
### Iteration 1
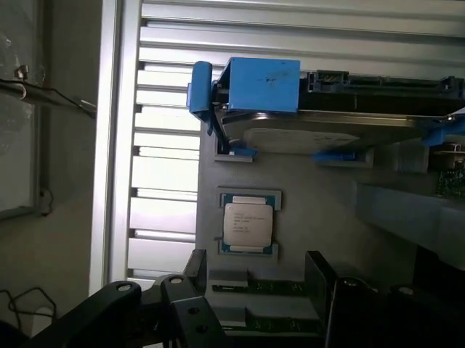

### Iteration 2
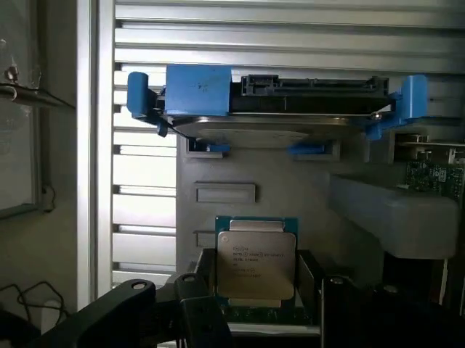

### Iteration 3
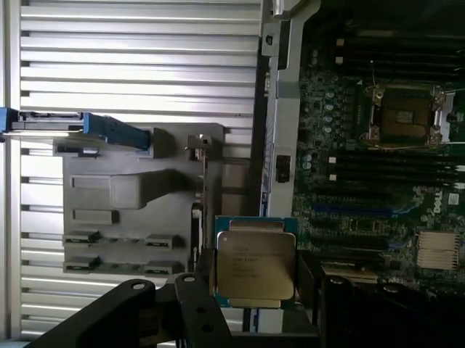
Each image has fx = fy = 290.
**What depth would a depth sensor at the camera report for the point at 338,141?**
34.9 centimeters

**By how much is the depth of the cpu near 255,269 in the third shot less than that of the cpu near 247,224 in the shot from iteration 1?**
11.2 centimeters

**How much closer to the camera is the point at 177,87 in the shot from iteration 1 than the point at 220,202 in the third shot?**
10.8 centimeters

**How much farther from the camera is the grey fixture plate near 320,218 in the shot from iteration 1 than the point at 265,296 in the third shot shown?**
12.5 centimeters

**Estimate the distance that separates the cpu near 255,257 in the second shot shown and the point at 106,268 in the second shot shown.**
21.4 centimeters

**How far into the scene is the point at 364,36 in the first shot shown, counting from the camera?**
25.9 centimeters

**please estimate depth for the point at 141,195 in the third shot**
24.0 centimeters

